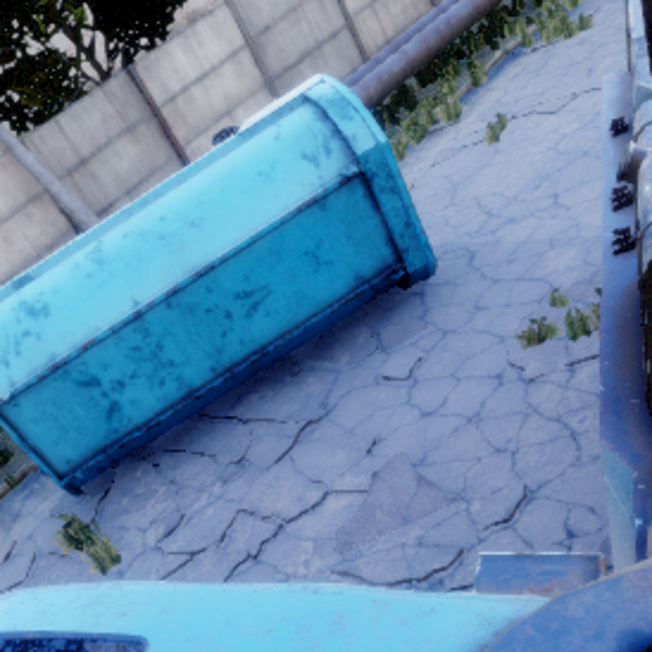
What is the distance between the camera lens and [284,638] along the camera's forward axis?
71.9 inches

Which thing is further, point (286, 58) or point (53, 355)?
point (286, 58)

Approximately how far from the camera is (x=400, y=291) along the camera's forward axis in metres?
10.8

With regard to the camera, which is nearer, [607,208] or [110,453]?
[607,208]

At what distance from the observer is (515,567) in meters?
2.02

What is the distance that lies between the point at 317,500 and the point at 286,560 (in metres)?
0.76

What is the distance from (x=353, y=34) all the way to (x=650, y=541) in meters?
19.2

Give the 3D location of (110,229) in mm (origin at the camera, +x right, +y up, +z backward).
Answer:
(-2645, 1094, -9606)

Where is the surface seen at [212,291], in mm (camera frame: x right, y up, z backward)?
(-1350, 337, -9209)

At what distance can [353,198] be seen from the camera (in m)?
9.40

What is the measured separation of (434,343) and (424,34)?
34.9ft

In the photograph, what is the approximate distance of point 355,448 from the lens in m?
8.05

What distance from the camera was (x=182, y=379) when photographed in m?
9.47

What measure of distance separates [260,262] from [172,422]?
7.79ft

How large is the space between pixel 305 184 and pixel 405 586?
4.96 metres

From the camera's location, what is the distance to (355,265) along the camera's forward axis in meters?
9.72

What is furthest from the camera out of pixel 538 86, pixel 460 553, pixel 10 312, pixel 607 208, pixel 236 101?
pixel 236 101

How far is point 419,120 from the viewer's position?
17.4m

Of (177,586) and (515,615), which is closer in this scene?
(515,615)

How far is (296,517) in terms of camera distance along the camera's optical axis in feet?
24.7

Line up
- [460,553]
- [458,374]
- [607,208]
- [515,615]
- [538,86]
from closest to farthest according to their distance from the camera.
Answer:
1. [515,615]
2. [607,208]
3. [460,553]
4. [458,374]
5. [538,86]

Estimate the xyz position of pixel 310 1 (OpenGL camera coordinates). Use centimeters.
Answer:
(-41, 728, -1947)

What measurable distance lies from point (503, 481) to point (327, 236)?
4.02m
